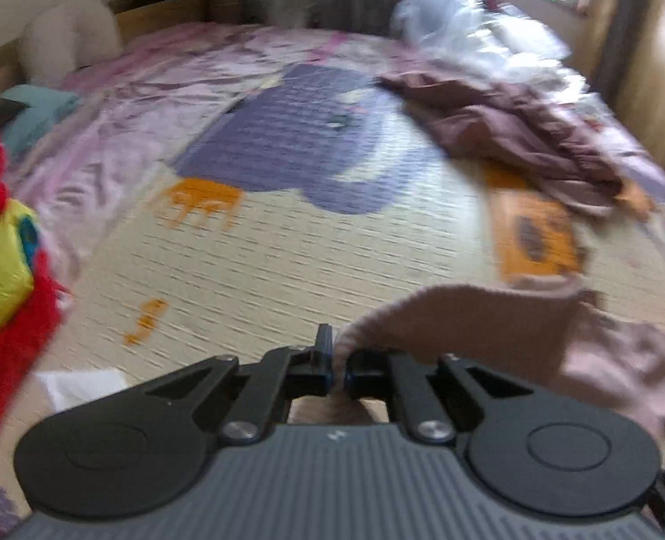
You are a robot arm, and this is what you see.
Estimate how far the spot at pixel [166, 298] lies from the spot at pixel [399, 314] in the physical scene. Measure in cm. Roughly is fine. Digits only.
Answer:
21
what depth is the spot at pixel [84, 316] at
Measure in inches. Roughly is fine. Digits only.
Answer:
9
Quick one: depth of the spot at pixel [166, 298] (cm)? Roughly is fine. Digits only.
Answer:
25
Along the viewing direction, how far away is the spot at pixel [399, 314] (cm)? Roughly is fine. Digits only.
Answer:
13
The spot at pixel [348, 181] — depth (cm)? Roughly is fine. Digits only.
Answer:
36
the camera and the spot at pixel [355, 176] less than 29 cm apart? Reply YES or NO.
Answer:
NO
